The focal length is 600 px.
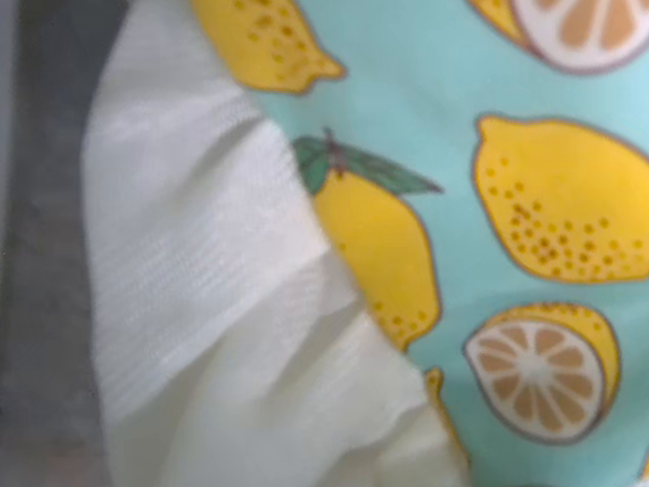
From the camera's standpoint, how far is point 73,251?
146 millimetres

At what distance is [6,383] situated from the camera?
0.150 m

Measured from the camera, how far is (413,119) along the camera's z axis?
0.073 metres

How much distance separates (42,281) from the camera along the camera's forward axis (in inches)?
5.80

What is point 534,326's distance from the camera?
7.9cm

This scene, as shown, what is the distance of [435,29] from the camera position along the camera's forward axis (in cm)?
6.2

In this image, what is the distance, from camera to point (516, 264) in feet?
0.254

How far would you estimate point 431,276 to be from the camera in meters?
0.085

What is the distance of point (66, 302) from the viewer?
148 mm
